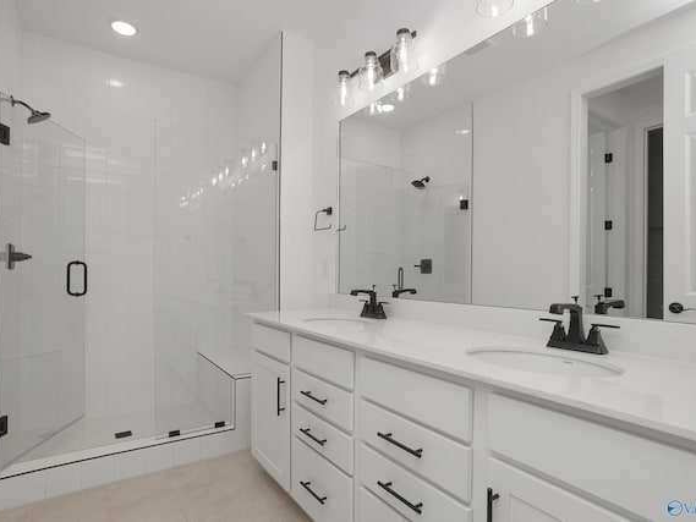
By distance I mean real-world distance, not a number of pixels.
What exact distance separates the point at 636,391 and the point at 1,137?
8.91 feet

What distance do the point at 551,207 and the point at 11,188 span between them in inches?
104

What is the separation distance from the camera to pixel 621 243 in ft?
4.00

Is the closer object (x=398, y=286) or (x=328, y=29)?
(x=398, y=286)

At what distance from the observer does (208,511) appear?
1788 millimetres

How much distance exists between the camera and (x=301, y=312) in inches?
88.8

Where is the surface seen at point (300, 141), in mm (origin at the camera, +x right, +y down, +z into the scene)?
(-335, -835, 2714)

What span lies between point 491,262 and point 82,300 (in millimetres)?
2767

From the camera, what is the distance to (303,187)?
2.72 m

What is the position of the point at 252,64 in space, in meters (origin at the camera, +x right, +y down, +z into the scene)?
(-0.75, -1.54, 3.04)

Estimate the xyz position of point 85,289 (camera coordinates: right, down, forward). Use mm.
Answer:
(-1780, 190, 2589)

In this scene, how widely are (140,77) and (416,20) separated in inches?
88.4

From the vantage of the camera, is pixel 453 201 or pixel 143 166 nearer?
pixel 453 201

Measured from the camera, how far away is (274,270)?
266 cm

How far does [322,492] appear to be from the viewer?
151cm

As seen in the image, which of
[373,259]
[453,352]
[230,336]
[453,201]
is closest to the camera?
[453,352]

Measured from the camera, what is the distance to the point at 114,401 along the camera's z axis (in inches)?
111

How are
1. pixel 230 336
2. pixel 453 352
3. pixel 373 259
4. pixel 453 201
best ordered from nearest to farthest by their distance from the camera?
pixel 453 352 → pixel 453 201 → pixel 373 259 → pixel 230 336

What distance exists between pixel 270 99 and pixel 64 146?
143 cm

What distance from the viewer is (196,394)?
2.52 m

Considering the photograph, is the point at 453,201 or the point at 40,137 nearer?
the point at 453,201

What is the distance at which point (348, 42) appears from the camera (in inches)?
94.4

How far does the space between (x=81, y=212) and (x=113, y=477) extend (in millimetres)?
1776
